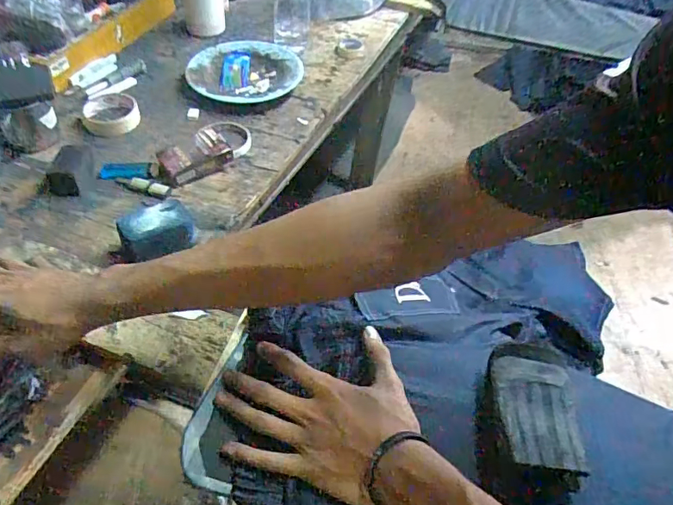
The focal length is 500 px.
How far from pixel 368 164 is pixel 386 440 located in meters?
2.143

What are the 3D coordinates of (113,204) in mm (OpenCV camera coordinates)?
(-302, -64, 652)

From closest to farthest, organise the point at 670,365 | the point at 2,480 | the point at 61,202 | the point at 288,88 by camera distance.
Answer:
the point at 2,480
the point at 61,202
the point at 288,88
the point at 670,365

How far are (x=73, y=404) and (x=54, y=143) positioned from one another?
0.432 metres

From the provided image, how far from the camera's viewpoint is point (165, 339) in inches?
18.76

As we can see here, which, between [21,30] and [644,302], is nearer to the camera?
[21,30]

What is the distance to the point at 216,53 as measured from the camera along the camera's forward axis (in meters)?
0.886

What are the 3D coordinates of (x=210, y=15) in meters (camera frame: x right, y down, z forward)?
(-0.297, -0.551, 1.183)

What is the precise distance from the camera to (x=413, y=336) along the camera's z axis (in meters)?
0.492

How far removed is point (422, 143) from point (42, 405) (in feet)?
7.007

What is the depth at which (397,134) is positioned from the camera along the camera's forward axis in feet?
8.033

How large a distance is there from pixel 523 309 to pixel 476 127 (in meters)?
2.122

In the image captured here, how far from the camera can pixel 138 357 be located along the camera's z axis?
460 mm

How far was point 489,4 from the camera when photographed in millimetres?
1201

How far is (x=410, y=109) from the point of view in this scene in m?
2.486

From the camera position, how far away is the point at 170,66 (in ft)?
2.998

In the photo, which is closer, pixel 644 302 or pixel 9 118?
pixel 9 118

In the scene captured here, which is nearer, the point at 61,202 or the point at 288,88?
the point at 61,202

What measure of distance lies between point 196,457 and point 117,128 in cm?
54.5

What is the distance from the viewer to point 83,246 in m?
0.588

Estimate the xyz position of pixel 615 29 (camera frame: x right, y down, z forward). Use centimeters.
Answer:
(52.5, -42.0, 104.8)

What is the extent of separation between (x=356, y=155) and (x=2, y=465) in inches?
83.49

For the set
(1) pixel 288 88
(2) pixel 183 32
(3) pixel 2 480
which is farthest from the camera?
(2) pixel 183 32
